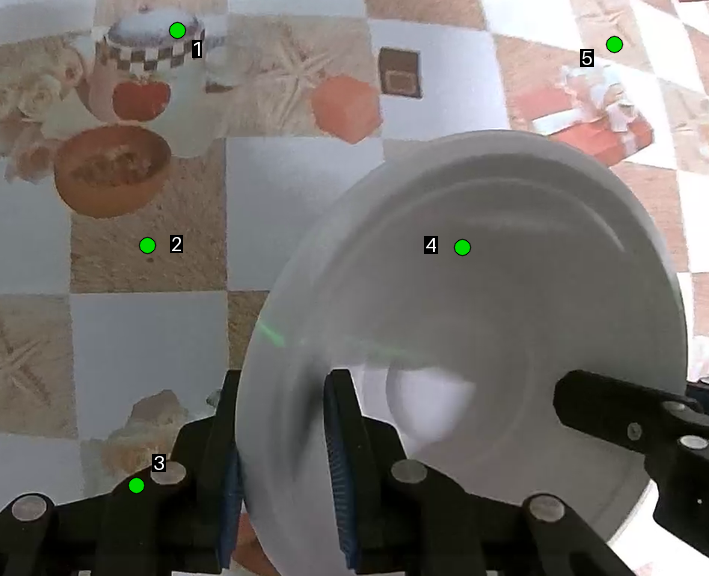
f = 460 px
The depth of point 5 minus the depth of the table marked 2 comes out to 54 millimetres.
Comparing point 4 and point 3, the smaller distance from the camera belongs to point 3.
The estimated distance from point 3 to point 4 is 104 millimetres.
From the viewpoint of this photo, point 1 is 167 millimetres away.
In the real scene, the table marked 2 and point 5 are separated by 279 millimetres, point to point.
